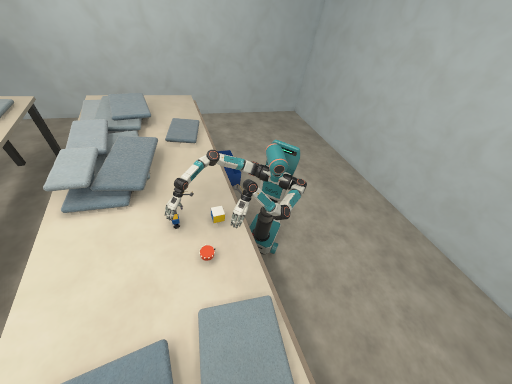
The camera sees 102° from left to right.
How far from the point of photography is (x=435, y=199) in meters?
2.765

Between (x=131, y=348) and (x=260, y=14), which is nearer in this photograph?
(x=131, y=348)

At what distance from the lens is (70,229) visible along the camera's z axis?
138.0 centimetres

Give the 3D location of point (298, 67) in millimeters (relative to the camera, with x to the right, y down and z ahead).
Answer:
(940, -2752, 4624)

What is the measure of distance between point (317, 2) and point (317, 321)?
5.145 m

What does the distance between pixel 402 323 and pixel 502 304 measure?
4.298 ft

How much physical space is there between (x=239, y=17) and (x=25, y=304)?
4495 millimetres

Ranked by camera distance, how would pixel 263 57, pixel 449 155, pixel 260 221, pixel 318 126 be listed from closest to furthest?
pixel 260 221, pixel 449 155, pixel 263 57, pixel 318 126

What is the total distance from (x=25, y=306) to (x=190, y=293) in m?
0.802

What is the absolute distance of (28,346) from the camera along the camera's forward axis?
0.957 metres

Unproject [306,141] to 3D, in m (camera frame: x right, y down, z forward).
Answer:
(1.054, -1.054, 4.364)

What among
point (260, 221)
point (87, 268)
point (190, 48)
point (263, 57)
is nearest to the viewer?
point (87, 268)

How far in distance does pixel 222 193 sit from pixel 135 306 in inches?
38.49

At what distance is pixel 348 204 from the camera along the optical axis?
125.64 inches

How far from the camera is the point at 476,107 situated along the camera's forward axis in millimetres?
2262

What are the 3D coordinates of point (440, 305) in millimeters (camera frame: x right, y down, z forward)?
(2002, 1232, 2270)

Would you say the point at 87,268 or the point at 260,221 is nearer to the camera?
the point at 87,268

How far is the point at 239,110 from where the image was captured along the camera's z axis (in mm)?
4831

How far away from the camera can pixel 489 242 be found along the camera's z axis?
234.3cm

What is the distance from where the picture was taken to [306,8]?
3.888 meters

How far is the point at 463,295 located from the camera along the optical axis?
7.851 feet

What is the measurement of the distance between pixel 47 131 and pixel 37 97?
1.413 meters

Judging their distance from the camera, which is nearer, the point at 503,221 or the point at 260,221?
the point at 260,221
